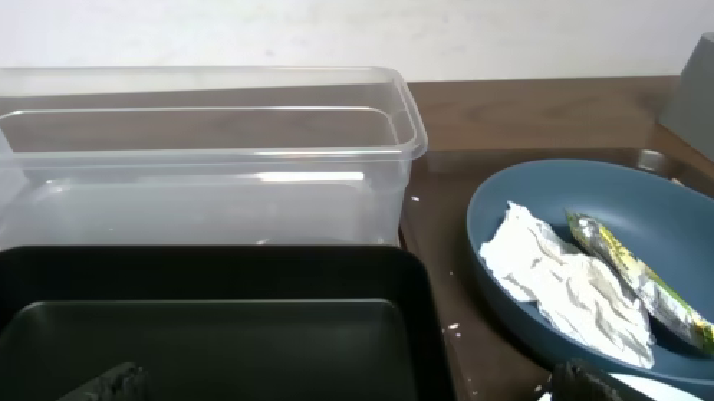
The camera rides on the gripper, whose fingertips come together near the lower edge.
### How far away from the fingertips is the black tray located at [280, 335]? Use millimeters. Tell me briefly.
It measures 199 mm.

